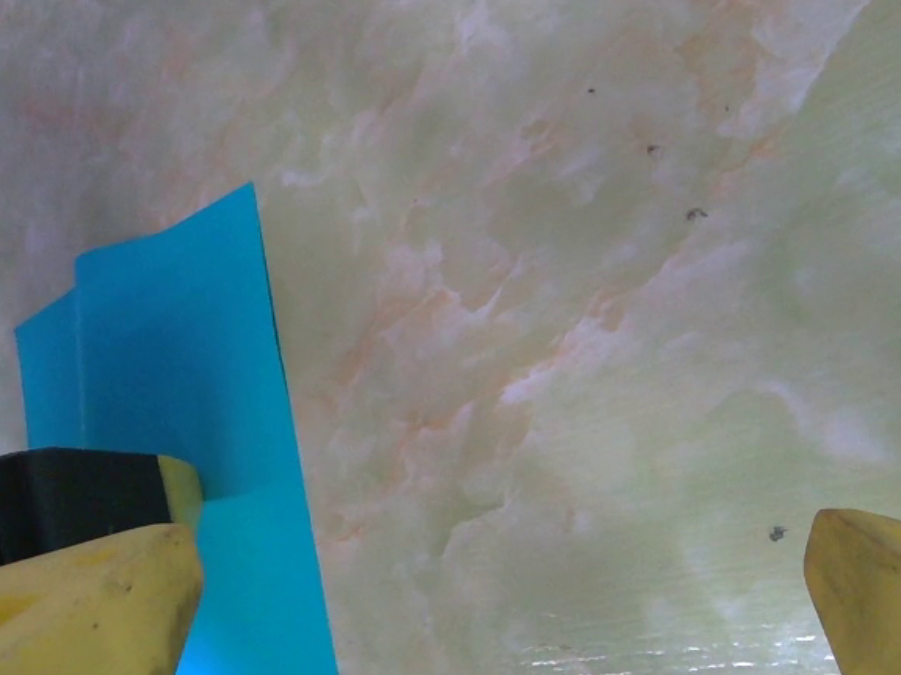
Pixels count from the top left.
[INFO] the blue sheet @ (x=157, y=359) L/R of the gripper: Left.
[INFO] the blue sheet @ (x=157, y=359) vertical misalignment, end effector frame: Down: 4.9cm.
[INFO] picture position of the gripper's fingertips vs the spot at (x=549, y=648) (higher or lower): Higher.
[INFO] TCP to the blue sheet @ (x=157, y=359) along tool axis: 14.5cm.
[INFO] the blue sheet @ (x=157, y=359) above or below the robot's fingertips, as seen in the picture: Above.
